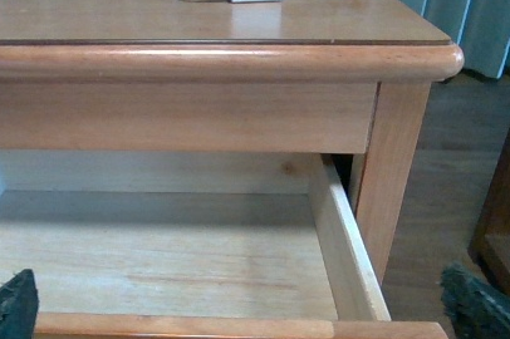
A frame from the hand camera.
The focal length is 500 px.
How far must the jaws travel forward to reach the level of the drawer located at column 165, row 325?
approximately 10.2cm
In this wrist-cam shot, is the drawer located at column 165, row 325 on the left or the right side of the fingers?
left
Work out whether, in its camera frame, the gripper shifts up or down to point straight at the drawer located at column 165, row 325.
down
